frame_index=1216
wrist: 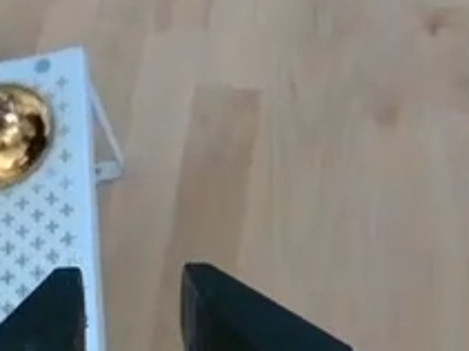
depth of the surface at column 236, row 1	59.2 centimetres
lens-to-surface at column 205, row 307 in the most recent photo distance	9.3 centimetres
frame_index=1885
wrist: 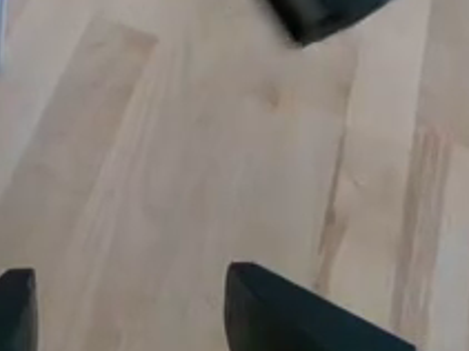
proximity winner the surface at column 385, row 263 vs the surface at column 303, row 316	the surface at column 303, row 316
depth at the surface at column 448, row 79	58.1 centimetres
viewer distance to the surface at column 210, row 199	45.7 centimetres
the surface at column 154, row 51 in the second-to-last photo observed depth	57.5 centimetres
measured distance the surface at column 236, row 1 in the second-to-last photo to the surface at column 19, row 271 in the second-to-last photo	32.7 centimetres
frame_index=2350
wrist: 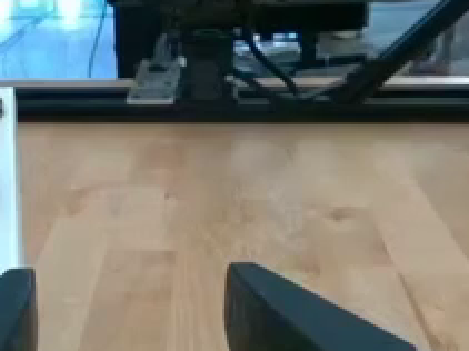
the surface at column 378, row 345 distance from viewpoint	8.3 centimetres
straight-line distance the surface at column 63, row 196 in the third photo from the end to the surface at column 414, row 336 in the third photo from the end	23.2 centimetres
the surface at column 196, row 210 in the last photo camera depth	57.7 centimetres
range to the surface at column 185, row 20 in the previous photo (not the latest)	53.1 centimetres
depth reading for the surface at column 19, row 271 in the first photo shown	34.8 centimetres
